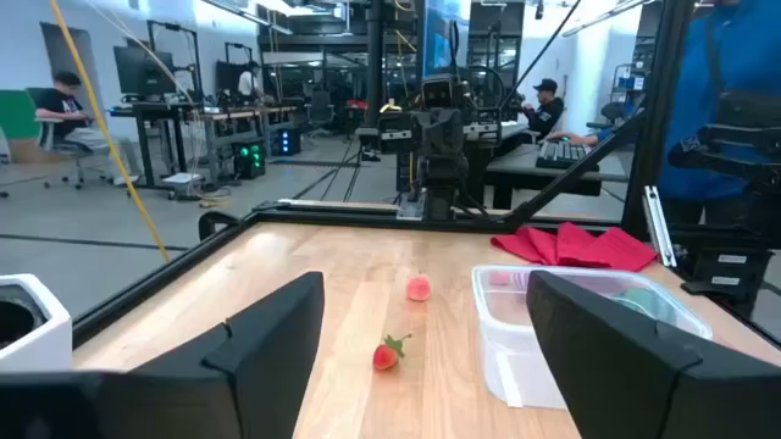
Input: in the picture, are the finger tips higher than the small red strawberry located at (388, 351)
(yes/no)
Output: Yes.
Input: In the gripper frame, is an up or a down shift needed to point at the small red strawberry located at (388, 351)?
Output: Down.
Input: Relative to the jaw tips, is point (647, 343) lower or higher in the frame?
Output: Lower.
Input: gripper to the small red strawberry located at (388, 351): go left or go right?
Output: Left.
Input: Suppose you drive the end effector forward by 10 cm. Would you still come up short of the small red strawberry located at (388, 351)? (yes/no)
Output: Yes.
